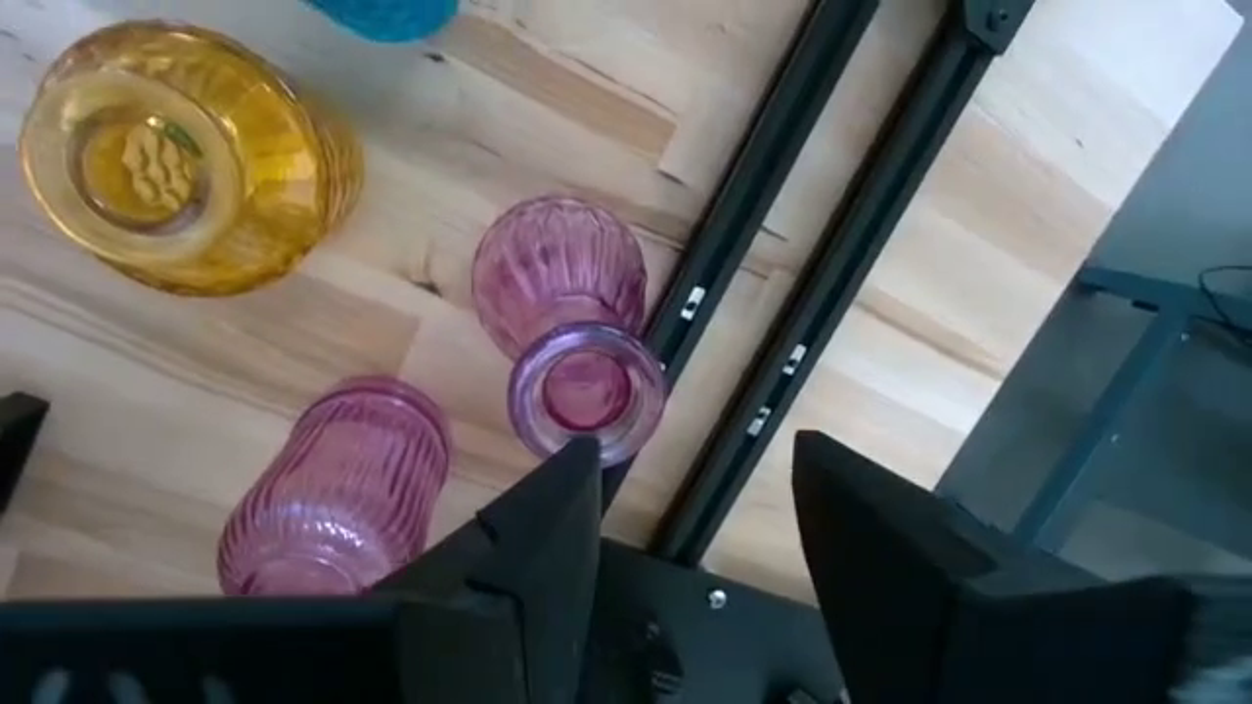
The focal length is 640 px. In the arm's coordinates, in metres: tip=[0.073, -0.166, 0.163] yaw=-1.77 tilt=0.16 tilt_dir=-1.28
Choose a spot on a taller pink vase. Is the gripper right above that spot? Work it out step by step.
Taller pink vase: at (581, 384)
Where the gripper would land: (665, 395)
Offset right in the image ~ -0.018 m
Offset up in the image ~ 0.003 m
Image right, in the arm's axes = (cos(yaw), sin(yaw)) = (cos(-1.77), sin(-1.77)) = (-0.198, -0.980)
Image up, in the arm's axes = (-sin(yaw), cos(yaw)) = (0.980, -0.198)
Move = offset right * image right + offset up * image up = -0.018 * (-0.198, -0.980) + 0.003 * (0.980, -0.198) = (0.007, 0.017) m
Target = tip + move = (0.073, -0.166) + (0.007, 0.017) = (0.080, -0.149) m
Distance to move = sqrt(0.007**2 + 0.017**2) = 0.018 m
Lined up (within 0.02 m)? 0.018 < 0.02, so yes
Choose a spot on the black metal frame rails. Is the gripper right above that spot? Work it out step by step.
Black metal frame rails: at (830, 294)
Where the gripper would land: (665, 395)
Offset right in the image ~ 0.100 m
Offset up in the image ~ -0.006 m, after correcting for the viewing angle (in raw pixels, the point is above the landing spot)
Image right, in the arm's axes = (cos(yaw), sin(yaw)) = (cos(-1.77), sin(-1.77)) = (-0.198, -0.980)
Image up, in the arm's axes = (-sin(yaw), cos(yaw)) = (0.980, -0.198)
Move = offset right * image right + offset up * image up = 0.100 * (-0.198, -0.980) + (-0.006) * (0.980, -0.198) = (-0.026, -0.097) m
Target = tip + move = (0.073, -0.166) + (-0.026, -0.097) = (0.047, -0.263) m
Distance to move = sqrt((-0.026)**2 + (-0.097)**2) = 0.100 m
Lined up (within 0.02 m)? 0.100 >= 0.02, so no
